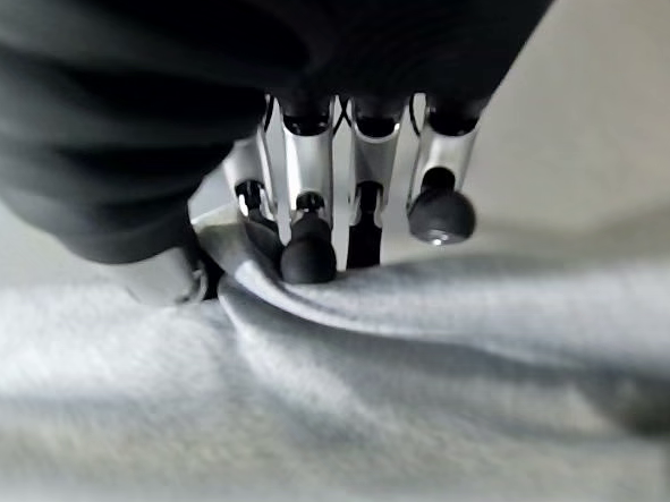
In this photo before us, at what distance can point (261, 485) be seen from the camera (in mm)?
134

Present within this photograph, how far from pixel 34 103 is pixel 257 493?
0.142 metres

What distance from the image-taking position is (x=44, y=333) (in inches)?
5.72

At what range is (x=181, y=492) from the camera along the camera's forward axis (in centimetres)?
13.0

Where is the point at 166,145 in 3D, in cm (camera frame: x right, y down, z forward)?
(-3.2, -2.0, 6.8)

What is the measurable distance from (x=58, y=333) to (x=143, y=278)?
72 mm

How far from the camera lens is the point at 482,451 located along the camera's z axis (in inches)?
4.92

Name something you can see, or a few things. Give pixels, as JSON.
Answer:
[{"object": "shirt", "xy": [437, 354]}]

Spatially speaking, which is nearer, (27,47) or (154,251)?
(27,47)

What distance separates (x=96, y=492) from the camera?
13.0 cm

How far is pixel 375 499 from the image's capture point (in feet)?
0.460

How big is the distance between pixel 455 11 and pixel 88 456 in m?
0.183

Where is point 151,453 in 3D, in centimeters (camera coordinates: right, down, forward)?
(-7.1, 7.8, 13.4)

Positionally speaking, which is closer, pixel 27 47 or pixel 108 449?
pixel 27 47

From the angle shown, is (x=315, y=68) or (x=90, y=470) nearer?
(x=315, y=68)

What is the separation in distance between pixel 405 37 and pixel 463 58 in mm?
16

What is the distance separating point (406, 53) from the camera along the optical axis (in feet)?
0.249

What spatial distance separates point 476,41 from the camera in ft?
0.249
